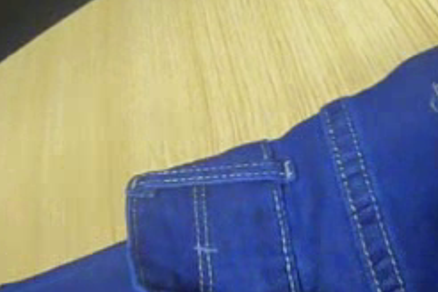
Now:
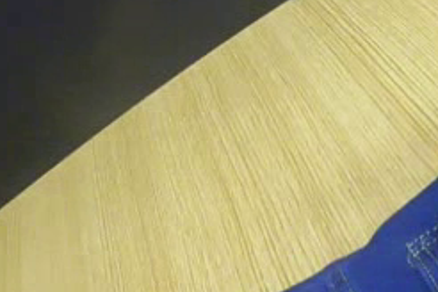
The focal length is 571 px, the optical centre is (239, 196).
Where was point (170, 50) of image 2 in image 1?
out of view
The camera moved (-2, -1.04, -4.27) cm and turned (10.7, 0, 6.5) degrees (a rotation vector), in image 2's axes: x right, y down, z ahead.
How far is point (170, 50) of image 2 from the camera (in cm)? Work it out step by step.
Match in image 1: out of view, so can't triangulate
Depth by eye ≈ 48.7 cm
